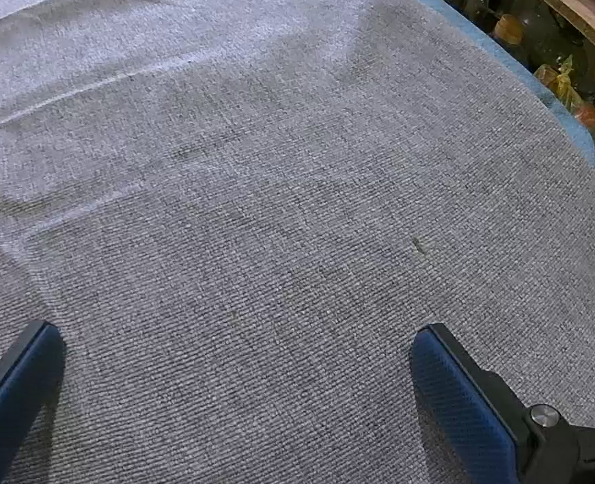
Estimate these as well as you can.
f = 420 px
depth from camera for the point at 167,260 0.124 meters
Which lies at the greater depth: the point at 376,342 or the point at 322,112? the point at 322,112
Work out how far the point at 257,75 is from the camera's viewpoint. 0.175 meters
quick q: the point at 197,46 under 0.24 meters from the cam? Answer yes or no. yes
Can you measure the point at 376,342 to the point at 257,75? 0.124 meters
